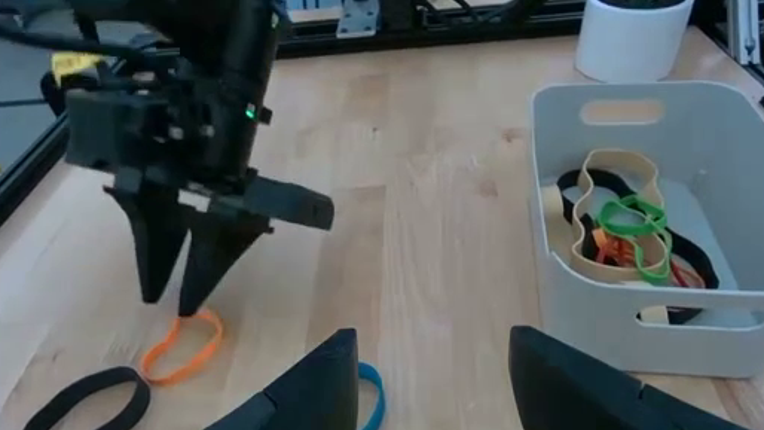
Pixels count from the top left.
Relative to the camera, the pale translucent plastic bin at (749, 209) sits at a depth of 11.8 inches.
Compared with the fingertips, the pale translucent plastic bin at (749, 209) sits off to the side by 8.6 inches right.
